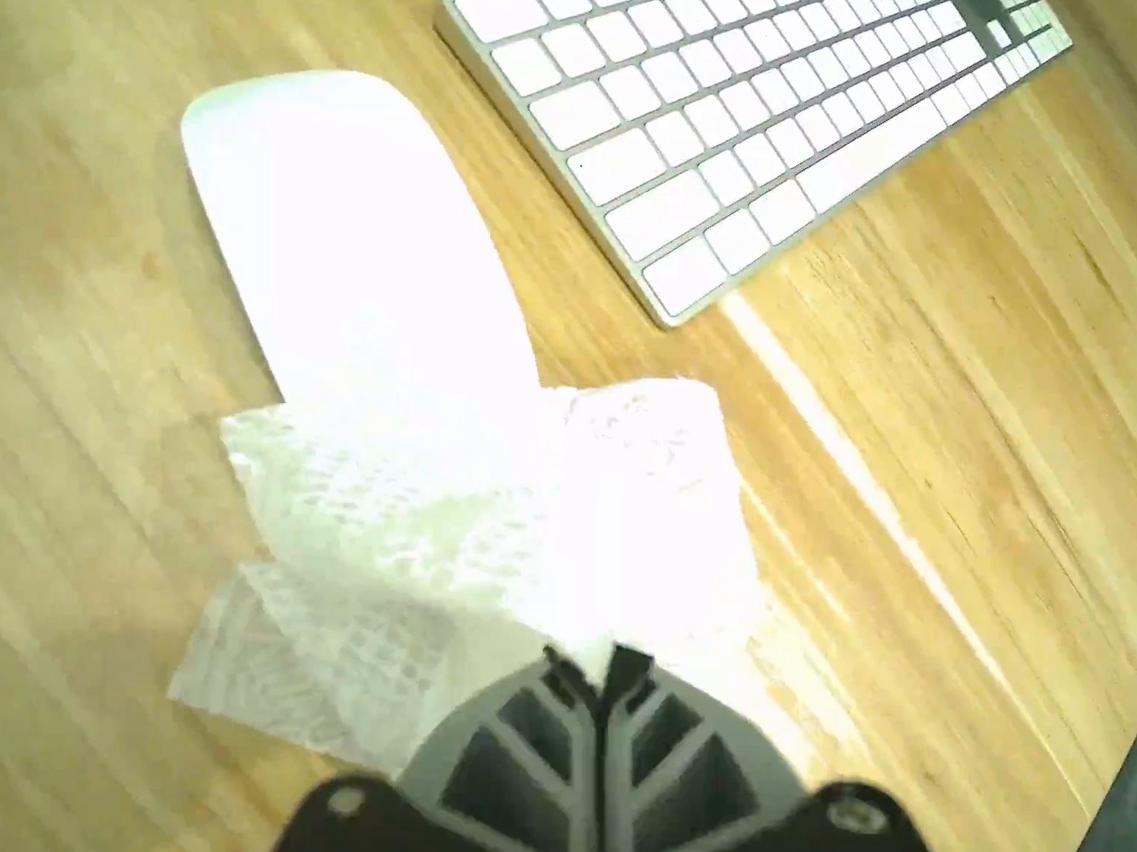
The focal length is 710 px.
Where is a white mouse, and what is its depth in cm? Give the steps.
Location: (343, 213)
Opposite edges: (240, 295), (472, 200)
Size in the image = sqrt((472 - 240)^2 + (295 - 200)^2) = 251 px
True size: about 5.7 cm
Depth = focal length * true size / size in the image = 710 * 5.7 / 251 = 16.1 cm
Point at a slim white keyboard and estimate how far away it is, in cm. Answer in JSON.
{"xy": [709, 90], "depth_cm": 22.7}
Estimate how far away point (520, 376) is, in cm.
16.6
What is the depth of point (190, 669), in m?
0.13
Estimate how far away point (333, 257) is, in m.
0.15
